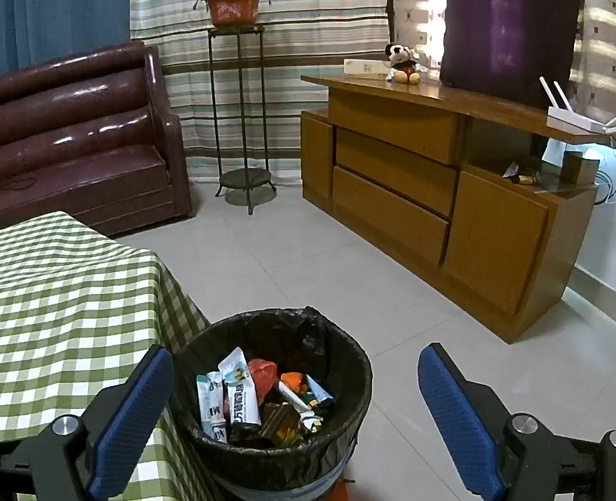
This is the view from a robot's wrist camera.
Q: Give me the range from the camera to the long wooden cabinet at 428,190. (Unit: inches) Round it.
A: 47 inches
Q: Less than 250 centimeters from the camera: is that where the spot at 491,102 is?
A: Yes
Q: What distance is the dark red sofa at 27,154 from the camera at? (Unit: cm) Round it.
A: 157 centimeters
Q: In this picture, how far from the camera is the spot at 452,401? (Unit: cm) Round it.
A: 9 centimeters
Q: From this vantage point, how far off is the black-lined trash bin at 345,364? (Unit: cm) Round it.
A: 42 centimeters
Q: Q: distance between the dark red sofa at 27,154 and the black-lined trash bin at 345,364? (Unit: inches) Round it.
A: 82 inches
